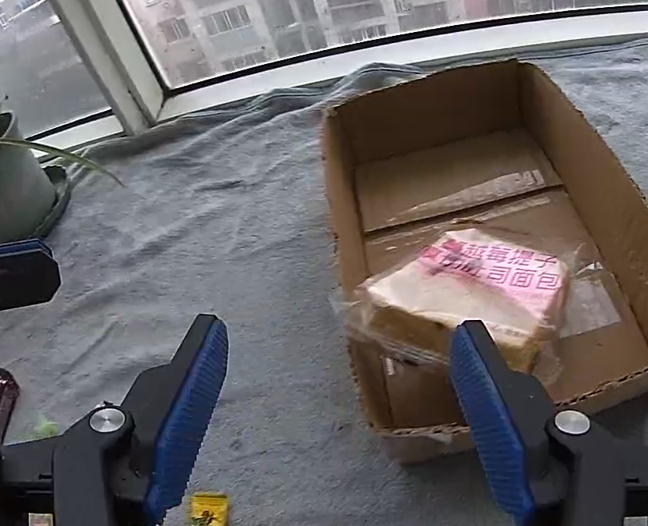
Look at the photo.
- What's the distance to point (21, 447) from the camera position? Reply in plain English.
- From where the picture was taken, point (21, 447) is about 7.2 centimetres away.
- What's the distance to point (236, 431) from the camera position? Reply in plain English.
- From where the picture was taken, point (236, 431) is about 28.0 centimetres away.
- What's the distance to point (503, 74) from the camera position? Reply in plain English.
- From where the picture was taken, point (503, 74) is about 33.3 centimetres away.
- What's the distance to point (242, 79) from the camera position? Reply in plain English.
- From where the picture was taken, point (242, 79) is about 50.5 centimetres away.
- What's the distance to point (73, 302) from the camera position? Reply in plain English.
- From where the picture was taken, point (73, 302) is about 39.0 centimetres away.
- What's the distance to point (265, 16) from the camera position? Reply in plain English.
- From where the picture was taken, point (265, 16) is about 45.6 centimetres away.
